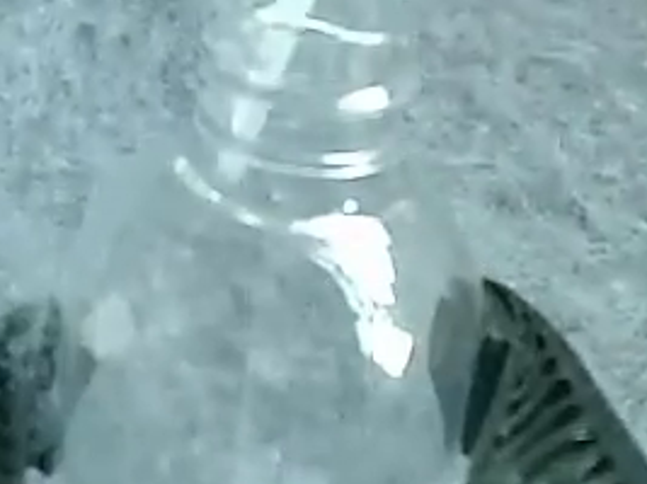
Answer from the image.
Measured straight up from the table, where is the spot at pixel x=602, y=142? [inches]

0.0

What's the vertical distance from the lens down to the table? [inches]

7.1

